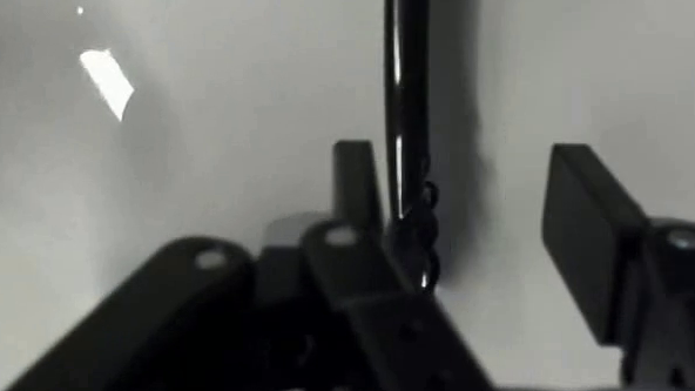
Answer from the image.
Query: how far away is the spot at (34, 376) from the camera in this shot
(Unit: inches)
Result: 3.8 in
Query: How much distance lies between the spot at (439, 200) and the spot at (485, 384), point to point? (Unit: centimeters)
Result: 19.4 cm
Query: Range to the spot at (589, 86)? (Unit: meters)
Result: 0.247 m
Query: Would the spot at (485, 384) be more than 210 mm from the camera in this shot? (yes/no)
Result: no
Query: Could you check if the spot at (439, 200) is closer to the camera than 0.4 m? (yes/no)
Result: yes
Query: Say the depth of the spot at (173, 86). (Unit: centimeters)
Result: 25.2 cm
